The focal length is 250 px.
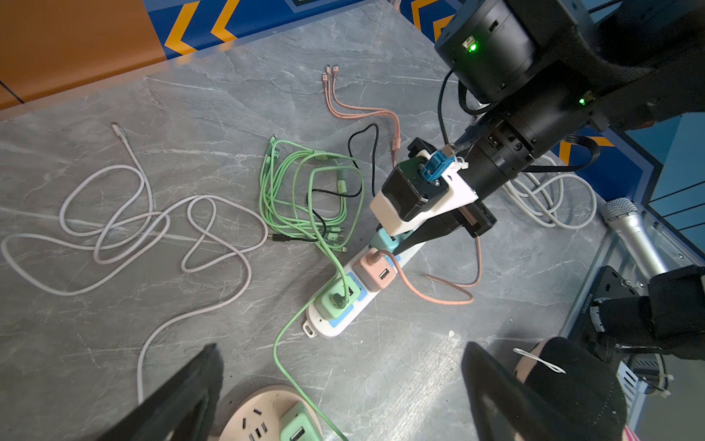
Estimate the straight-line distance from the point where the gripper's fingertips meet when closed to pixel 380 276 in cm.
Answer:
18.4

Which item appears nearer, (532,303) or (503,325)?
(503,325)

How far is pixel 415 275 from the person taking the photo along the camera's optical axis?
36.0cm

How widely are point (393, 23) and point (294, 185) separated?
496 mm

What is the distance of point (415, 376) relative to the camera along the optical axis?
0.308 meters

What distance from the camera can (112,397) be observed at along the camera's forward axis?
24.2 cm

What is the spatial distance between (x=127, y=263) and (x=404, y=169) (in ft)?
1.059

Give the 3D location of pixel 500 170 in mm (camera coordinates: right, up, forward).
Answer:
(134, 36, 211)

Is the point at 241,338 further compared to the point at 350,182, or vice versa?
the point at 350,182

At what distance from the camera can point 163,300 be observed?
282 millimetres

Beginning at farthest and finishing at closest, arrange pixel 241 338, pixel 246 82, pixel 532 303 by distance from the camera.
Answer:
pixel 246 82 > pixel 532 303 > pixel 241 338

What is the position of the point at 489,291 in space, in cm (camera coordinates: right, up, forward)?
(22.3, -10.8, 37.6)

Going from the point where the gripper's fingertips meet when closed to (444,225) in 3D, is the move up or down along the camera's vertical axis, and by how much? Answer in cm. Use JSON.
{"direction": "up", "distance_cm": 4.2}

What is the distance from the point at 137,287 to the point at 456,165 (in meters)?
0.354

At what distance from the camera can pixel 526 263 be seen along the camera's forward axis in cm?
41.1

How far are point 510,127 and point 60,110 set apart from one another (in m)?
0.553

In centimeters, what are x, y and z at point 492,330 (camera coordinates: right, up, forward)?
(21.4, -15.4, 35.4)

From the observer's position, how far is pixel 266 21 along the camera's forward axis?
0.514 m

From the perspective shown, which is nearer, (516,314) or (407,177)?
(407,177)

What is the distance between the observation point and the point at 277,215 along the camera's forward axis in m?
0.334

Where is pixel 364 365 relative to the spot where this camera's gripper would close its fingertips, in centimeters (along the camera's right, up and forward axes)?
(2.6, -12.0, 20.7)

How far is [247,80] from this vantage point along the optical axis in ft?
1.425

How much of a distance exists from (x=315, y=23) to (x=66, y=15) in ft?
1.307

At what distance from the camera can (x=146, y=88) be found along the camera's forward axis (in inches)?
15.19

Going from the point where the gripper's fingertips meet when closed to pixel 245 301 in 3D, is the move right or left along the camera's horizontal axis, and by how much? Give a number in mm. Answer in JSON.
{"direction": "left", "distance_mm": 118}

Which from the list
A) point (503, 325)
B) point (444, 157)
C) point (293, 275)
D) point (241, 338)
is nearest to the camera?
point (444, 157)

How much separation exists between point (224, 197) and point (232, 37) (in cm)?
34.5
